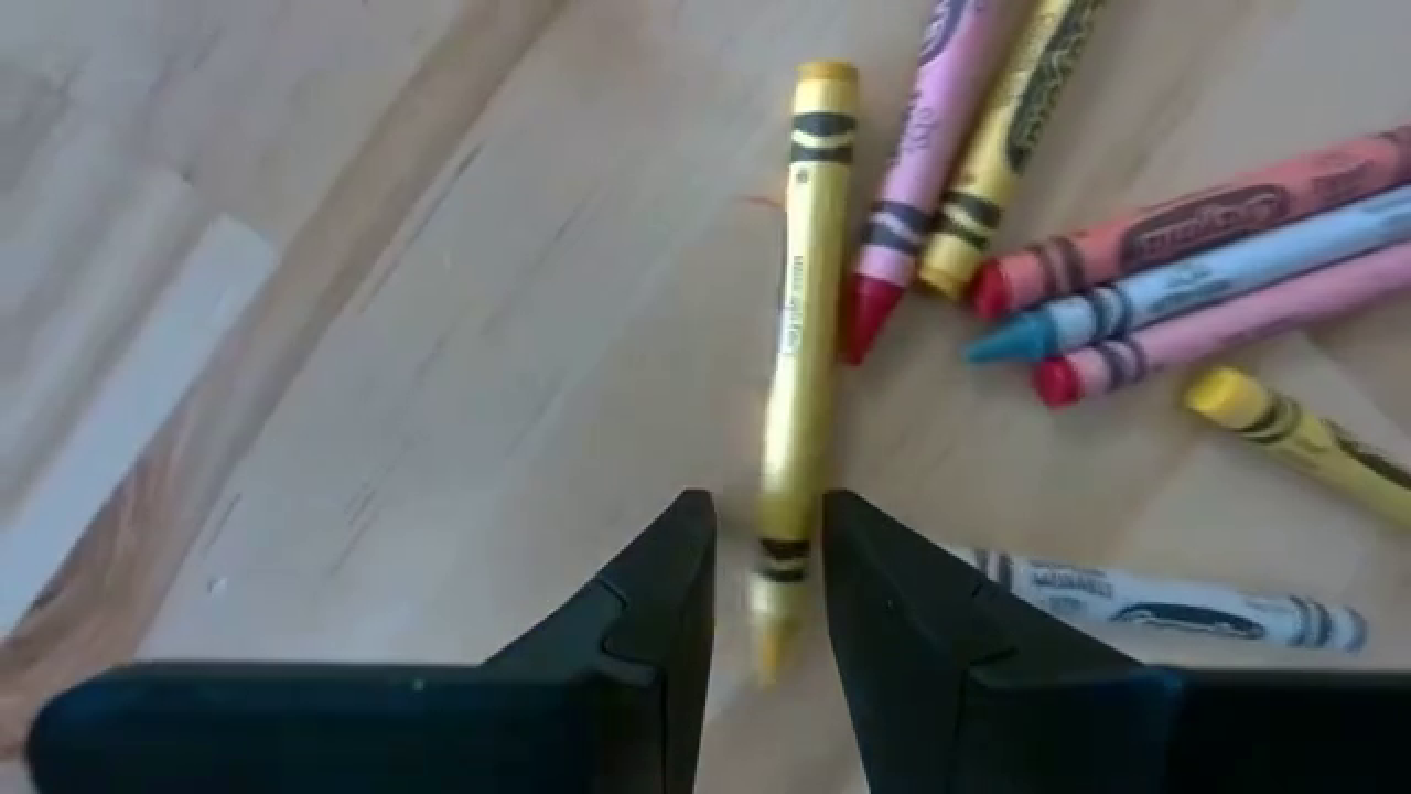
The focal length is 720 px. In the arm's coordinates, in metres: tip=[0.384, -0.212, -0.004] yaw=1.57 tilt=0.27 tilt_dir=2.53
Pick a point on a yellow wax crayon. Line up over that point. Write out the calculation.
Yellow wax crayon: pixel (796, 351)
Going straight down, the gripper lands at: (775, 527)
Offset right in the picture ≈ 0.001 m
Offset up in the picture ≈ 0.027 m
Picture right, in the arm's axes = (cos(yaw), sin(yaw)) = (cos(1.57), sin(1.57)) = (0.001, 1.000)
Picture up, in the arm's axes = (-sin(yaw), cos(yaw)) = (-1.000, 0.001)
Move = offset right * picture right + offset up * picture up = 0.001 * (0.001, 1.000) + 0.027 * (-1.000, 0.001) = (-0.027, 0.001) m
Goal = tip + move = (0.384, -0.212) + (-0.027, 0.001) = (0.357, -0.211) m
Distance to move = sqrt((-0.027)^2 + 0.001^2) = 0.027 m
Lined up to begin with (within 0.02 m)? 0.027 >= 0.02, so no
